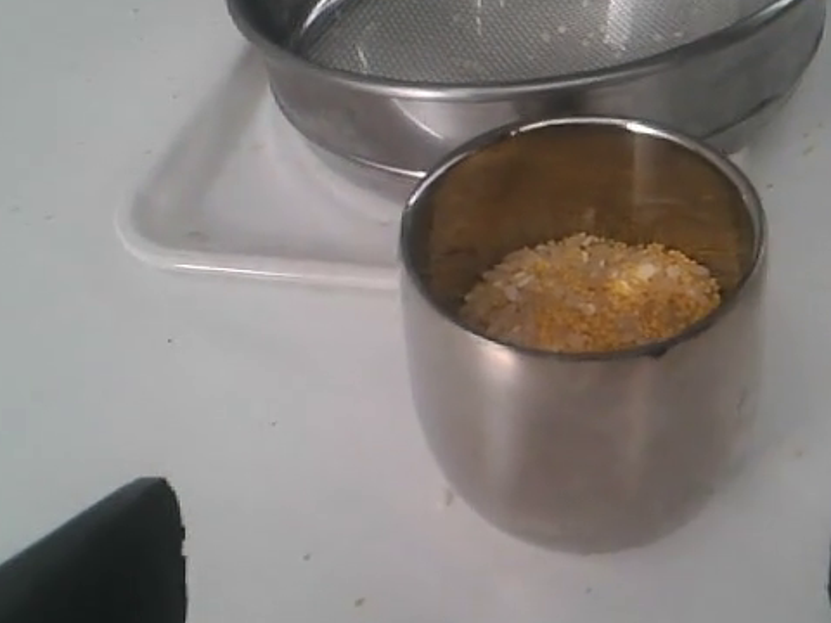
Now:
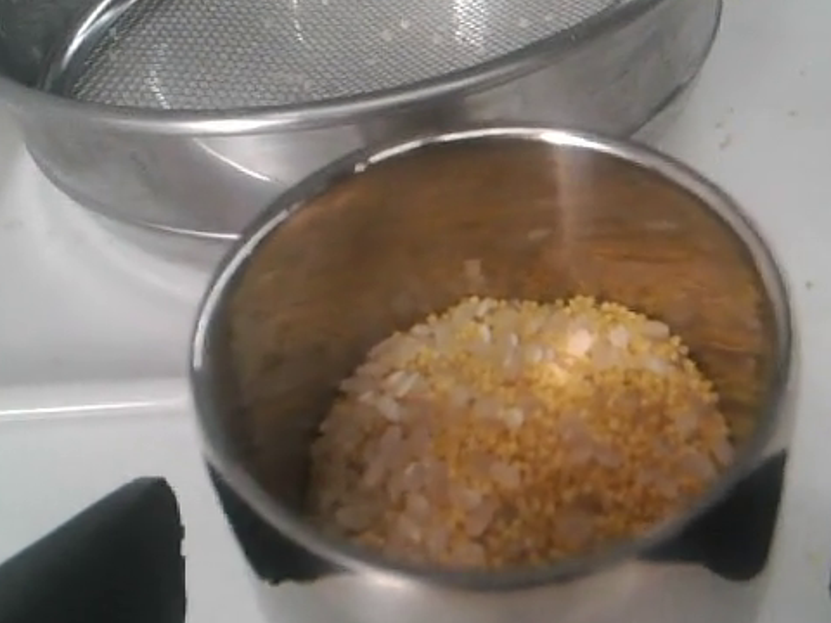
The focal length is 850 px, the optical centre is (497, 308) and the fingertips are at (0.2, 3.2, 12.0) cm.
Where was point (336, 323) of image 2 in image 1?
[488, 235]
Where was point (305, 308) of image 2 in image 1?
[472, 222]
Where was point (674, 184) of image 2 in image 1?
[713, 166]
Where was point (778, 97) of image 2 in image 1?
out of view
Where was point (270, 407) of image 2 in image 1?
[442, 278]
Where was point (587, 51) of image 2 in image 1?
[693, 63]
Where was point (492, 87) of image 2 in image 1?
[614, 85]
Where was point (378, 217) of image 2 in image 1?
[523, 169]
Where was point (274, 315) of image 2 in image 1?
[454, 223]
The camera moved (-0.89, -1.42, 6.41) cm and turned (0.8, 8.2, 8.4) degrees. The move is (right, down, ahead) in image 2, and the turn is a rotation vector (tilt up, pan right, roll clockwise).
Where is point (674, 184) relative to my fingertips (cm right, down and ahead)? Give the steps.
Match in image 1: (713, 166)
Lens distortion: small
With the camera's turn undone = (713, 166) rotated by (-0.8, -8.2, -8.4) degrees = (566, 161)
Shift in x = 566 − 674 = -108 px
Pixels from centre = 566 − 497 = 69 px
Depth = (focal length × move right − pixels from centre × move ahead) / shift = (850 × (-0.89) − 69 × 6.41) / (-108) = (-756.5 − 442.29) / (-108) = -1198.79 / (-108) = 11.1 cm
Right of the camera = (x − centre x) × depth / focal length = (674 − 497) × 11.1 / 850 = 2.3 cm
Down from the camera = (y − centre y) × depth / focal length = (184 − 308) × 11.1 / 850 = -1.6 cm
From the fingertips = (right, down, depth) − fingertips = (2.3, -1.6, 11.1) − (0.2, 3.2, 12.0) = (2.1, -4.8, -0.9) cm
Would closing now pinch that exact spot? no
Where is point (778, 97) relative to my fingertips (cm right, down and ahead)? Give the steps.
Match in image 1: out of view, so can't triangulate
Estimated depth ≈ 24.4 cm
Right of the camera = (x − centre x) × depth / focal length = (778 − 497) × 24.4 / 850 = 8.1 cm
Down from the camera = (y − centre y) × depth / focal length = (97 − 308) × 24.4 / 850 = -6.1 cm
From the fingertips = (right, down, depth) − fingertips = (8.1, -6.1, 24.4) − (0.2, 3.2, 12.0) = (7.9, -9.3, 12.4) cm
Would closing now pinch that exact spot? no
